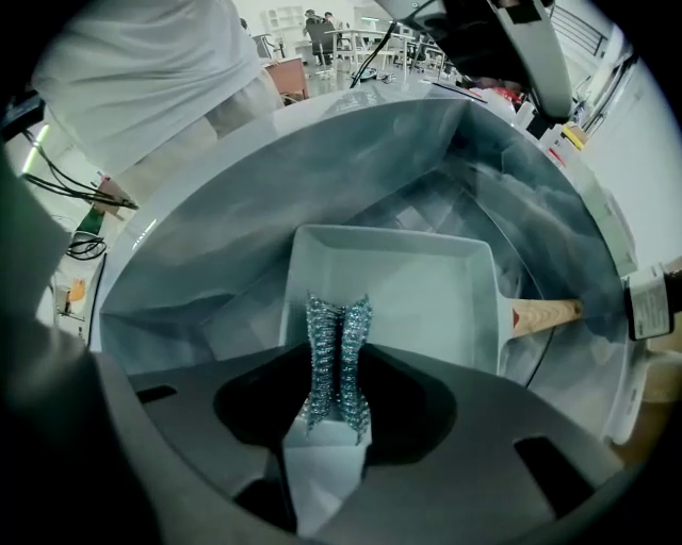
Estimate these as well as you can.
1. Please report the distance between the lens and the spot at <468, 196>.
Roughly 19.9 centimeters.
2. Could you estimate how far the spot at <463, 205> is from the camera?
I'd estimate 19.3 centimeters.
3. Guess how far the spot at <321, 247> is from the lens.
16.7 centimeters from the camera.
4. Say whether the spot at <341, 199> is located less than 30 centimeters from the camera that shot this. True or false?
True.
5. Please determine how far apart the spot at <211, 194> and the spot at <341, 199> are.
10.9 centimeters
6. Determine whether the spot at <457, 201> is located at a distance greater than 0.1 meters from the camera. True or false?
True.
